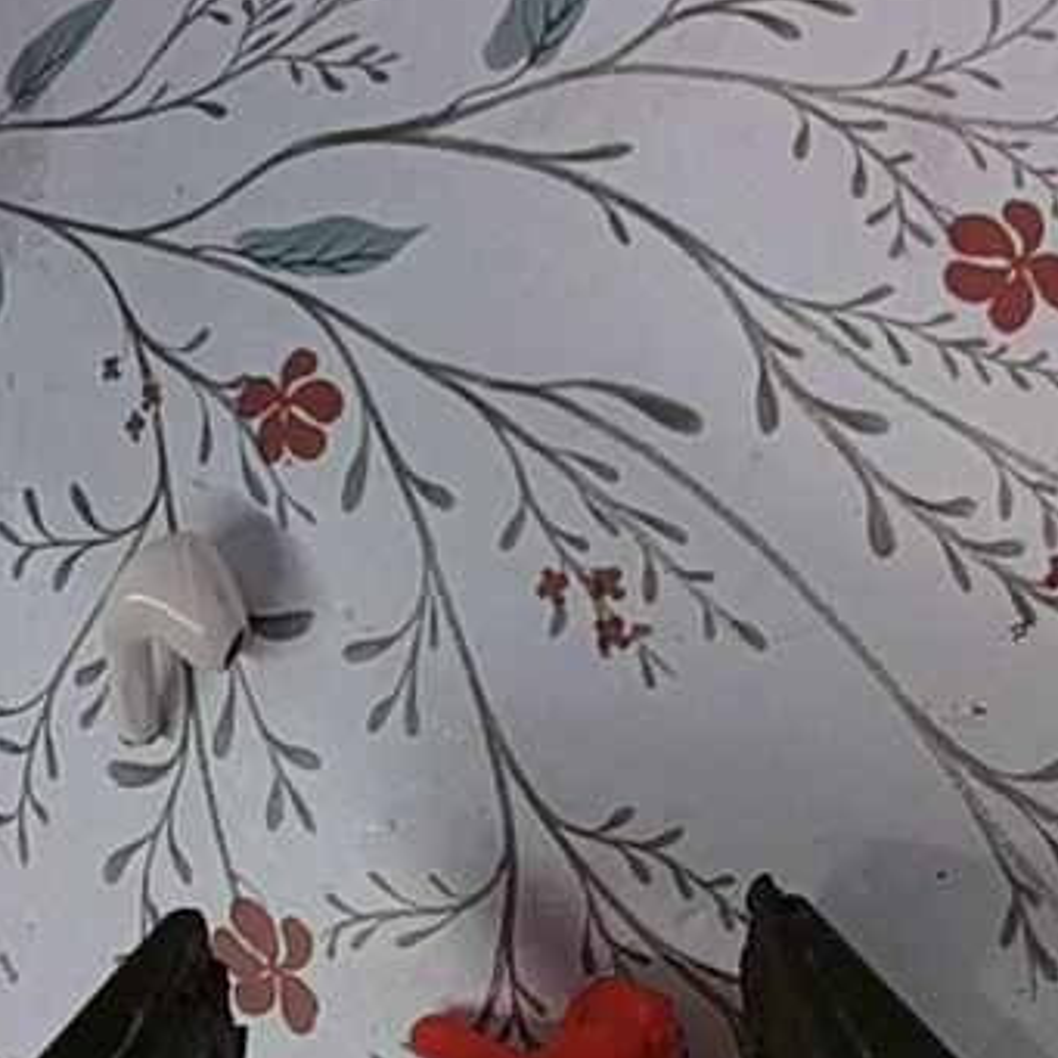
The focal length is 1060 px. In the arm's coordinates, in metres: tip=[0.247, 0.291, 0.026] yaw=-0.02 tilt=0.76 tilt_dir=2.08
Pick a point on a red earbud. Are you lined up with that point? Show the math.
Red earbud: pixel (560, 1053)
Where the gripper would land if lowered straight down: (555, 909)
Offset right in the picture ≈ 0.003 m
Offset up in the picture ≈ -0.015 m
Picture right, in the arm's axes = (cos(yaw), sin(yaw)) = (cos(-0.02), sin(-0.02)) = (1.000, -0.020)
Picture up, in the arm's axes = (-sin(yaw), cos(yaw)) = (0.020, 1.000)
Move = offset right × picture right + offset up × picture up = 0.003 × (1.000, -0.020) + (-0.015) × (0.020, 1.000) = (0.003, -0.015) m
New position = tip + move = (0.247, 0.291) + (0.003, -0.015) = (0.250, 0.276) m
Distance to move = √(0.003² + (-0.015)²) = 0.015 m
Lined up (within 0.02 m)? 0.015 < 0.02, so yes
